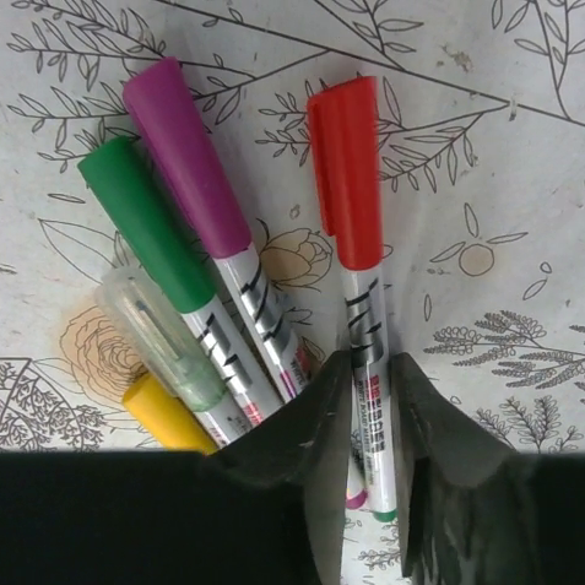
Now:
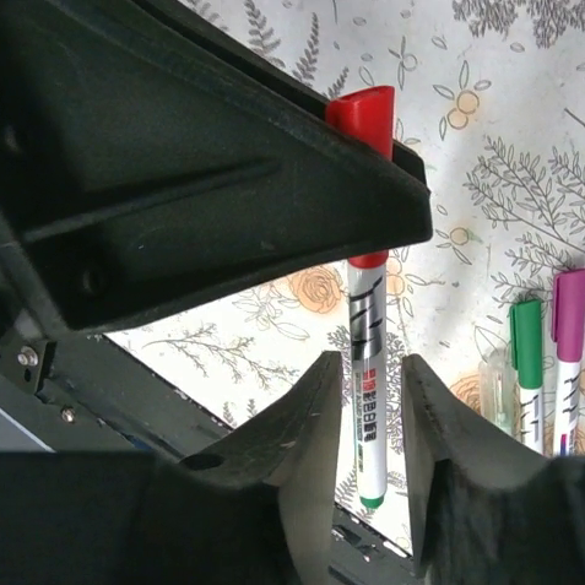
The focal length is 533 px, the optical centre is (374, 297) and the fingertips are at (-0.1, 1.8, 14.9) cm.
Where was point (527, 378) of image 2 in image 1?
[179, 293]
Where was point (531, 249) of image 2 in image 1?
[58, 22]
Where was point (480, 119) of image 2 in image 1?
out of view
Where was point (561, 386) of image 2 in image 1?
[237, 297]
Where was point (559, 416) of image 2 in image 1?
[262, 345]
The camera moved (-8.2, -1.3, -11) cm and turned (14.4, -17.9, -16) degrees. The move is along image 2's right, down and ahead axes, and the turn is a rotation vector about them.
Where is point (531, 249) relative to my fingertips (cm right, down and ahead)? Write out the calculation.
Match in image 1: (58, 22)
Lens distortion: small
Corrected for the turn = (58, 22) rotated by (-14.4, 17.9, 16) degrees = (323, 152)
Shift in x = 323 − 531 = -208 px
Pixels from centre = 323 − 374 = -51 px
Depth = (focal length × move right − pixels from centre × move ahead) / shift = (533 × (-8.2) − (-51) × (-11)) / (-208) = (-4370.6 − 561) / (-208) = -4931.6 / (-208) = 23.7 cm
Right of the camera = (x − centre x) × depth / focal length = (531 − 374) × 23.7 / 533 = 7.0 cm
Down from the camera = (y − centre y) × depth / focal length = (249 − 297) × 23.7 / 533 = -2.1 cm
Offset = (right, down, depth) − fingertips = (7.0, -2.1, 23.7) − (-0.1, 1.8, 14.9) = (7.1, -3.9, 8.8) cm
If I closed now, would that point be between the fingertips? no
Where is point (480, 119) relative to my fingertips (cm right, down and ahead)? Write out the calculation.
Match in image 1: out of view, so can't triangulate
Depth ≈ 22.8 cm
Right of the camera = (x − centre x) × depth / focal length = (480 − 374) × 22.8 / 533 = 4.5 cm
Down from the camera = (y − centre y) × depth / focal length = (119 − 297) × 22.8 / 533 = -7.6 cm
Offset = (right, down, depth) − fingertips = (4.5, -7.6, 22.8) − (-0.1, 1.8, 14.9) = (4.6, -9.4, 7.9) cm
If I closed now, would that point be between the fingertips? no
